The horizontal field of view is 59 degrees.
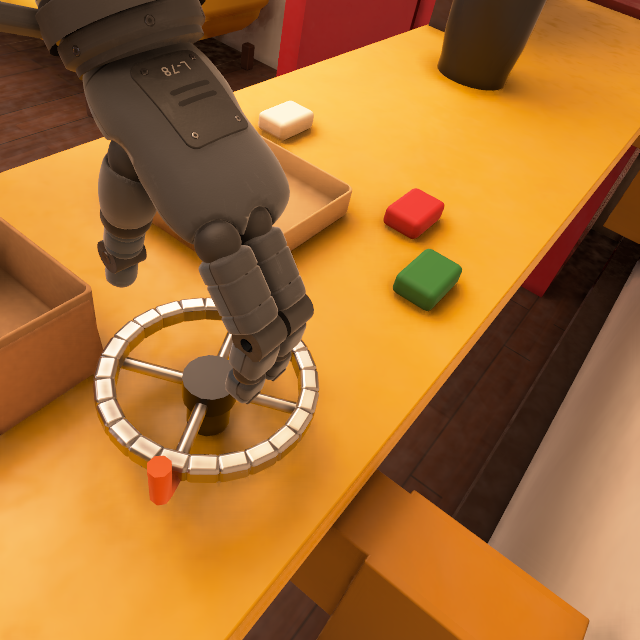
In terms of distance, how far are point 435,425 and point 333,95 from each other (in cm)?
97.4

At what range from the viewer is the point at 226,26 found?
2477mm

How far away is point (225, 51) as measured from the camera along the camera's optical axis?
292.3cm

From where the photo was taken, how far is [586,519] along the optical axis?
60.8 cm

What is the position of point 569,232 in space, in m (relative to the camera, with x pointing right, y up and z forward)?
(0.787, 0.276, 1.772)

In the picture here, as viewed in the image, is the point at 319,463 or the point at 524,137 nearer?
the point at 319,463

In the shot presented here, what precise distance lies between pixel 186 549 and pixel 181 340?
0.154 meters

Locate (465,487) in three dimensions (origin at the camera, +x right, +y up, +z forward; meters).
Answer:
(0.354, -0.408, 1.366)

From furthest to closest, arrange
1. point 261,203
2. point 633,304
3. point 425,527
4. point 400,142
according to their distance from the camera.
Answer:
point 633,304, point 400,142, point 425,527, point 261,203

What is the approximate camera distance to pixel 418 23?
172.4 cm

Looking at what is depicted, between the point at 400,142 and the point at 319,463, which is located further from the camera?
the point at 400,142

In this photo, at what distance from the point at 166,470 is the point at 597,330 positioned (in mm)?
1704

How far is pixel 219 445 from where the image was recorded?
357 mm

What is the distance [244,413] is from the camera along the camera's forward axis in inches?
14.84

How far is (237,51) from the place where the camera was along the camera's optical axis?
2951mm

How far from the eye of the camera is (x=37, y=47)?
2573 mm

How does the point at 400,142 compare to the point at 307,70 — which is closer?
the point at 400,142

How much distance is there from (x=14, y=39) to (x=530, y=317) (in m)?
2.570

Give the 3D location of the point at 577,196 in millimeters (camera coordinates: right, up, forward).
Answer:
(310, 149, 676)

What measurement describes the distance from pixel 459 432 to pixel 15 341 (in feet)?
4.301

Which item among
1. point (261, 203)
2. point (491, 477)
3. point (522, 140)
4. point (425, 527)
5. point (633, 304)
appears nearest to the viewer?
point (261, 203)

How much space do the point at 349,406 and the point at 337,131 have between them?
15.99 inches

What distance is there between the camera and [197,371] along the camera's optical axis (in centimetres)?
33.9
